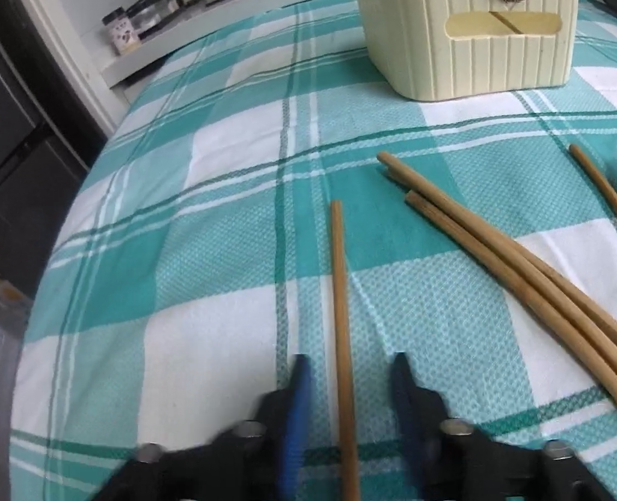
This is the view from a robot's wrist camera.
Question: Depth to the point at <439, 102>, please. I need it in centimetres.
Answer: Close to 21.2 centimetres.

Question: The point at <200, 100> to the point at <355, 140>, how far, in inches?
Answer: roughly 8.9 inches

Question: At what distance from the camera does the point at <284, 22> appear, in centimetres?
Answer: It's 45.7 centimetres away.

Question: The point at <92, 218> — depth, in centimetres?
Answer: 26.7 centimetres.

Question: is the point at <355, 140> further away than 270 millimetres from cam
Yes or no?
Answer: no

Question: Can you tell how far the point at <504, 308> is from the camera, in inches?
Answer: Around 4.7 inches.

